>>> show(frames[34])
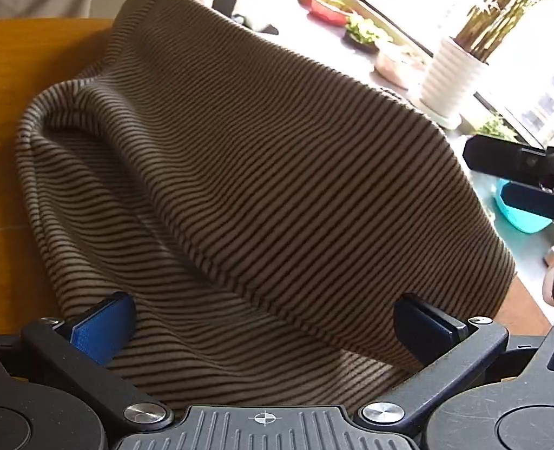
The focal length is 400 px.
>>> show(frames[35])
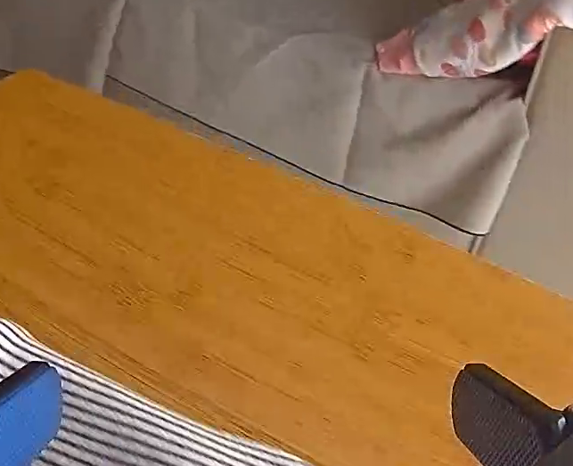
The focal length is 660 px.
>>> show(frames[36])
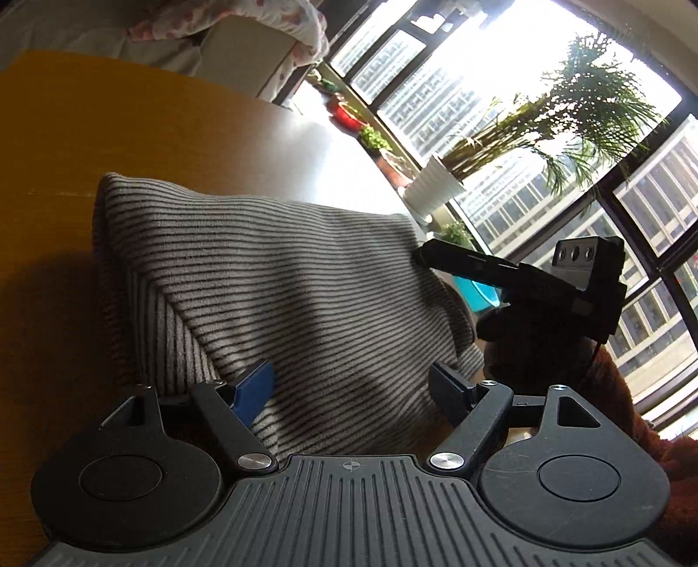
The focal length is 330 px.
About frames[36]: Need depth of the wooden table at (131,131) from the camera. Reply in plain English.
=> The range from the camera to the wooden table at (131,131) is 0.210 meters.
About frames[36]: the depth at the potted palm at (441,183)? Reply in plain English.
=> The potted palm at (441,183) has a depth from the camera of 1.980 meters.
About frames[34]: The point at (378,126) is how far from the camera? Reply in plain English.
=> The distance between the lens and the point at (378,126) is 0.155 meters.
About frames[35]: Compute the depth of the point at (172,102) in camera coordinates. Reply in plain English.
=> The depth of the point at (172,102) is 1.019 meters.
